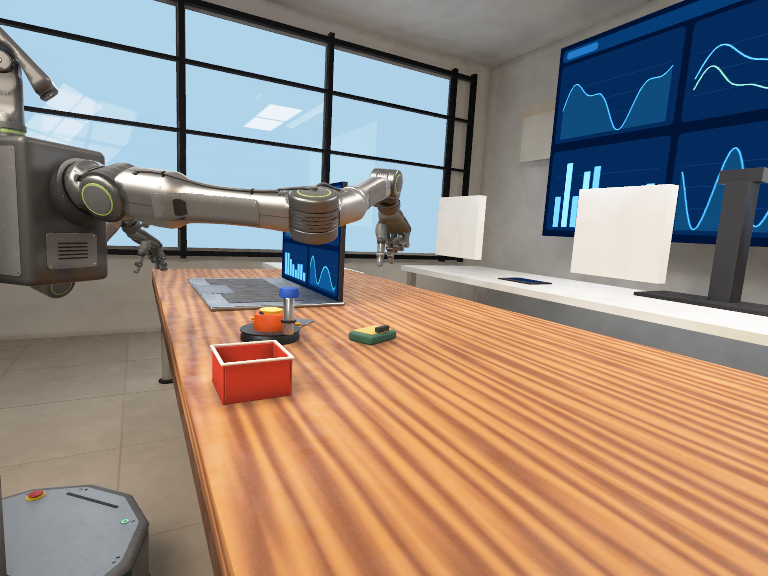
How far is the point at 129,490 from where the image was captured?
67.68 inches

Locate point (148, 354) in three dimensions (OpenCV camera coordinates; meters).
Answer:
(-1.847, 0.521, 3.418)

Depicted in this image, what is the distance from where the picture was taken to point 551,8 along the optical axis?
404.2 centimetres

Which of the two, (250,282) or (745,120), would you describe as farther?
(745,120)

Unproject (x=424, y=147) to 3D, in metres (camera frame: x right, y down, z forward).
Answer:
(0.487, -1.690, 5.244)

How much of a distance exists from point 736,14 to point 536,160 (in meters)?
2.14

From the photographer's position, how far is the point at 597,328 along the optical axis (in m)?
4.33

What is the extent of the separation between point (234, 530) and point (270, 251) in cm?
424.0

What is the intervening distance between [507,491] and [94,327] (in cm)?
428.9

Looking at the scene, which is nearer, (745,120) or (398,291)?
(398,291)

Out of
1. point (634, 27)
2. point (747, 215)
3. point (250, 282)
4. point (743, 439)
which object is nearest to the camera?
point (743, 439)

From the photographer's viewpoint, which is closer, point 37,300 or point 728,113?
point 728,113

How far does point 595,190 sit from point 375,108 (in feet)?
10.23

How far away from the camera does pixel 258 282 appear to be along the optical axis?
2287mm

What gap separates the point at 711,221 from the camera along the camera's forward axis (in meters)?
2.82

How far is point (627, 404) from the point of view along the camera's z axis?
0.91m

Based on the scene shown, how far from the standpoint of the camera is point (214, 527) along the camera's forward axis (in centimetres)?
52.4

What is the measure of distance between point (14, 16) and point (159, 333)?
269.4 cm

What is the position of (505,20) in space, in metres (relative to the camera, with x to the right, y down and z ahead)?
(1.203, -2.648, 4.315)

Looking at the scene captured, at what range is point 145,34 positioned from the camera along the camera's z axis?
373.4 centimetres

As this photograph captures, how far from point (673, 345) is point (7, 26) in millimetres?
5886

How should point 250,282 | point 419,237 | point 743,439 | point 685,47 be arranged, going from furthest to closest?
point 419,237, point 685,47, point 250,282, point 743,439

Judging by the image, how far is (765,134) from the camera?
257.4cm
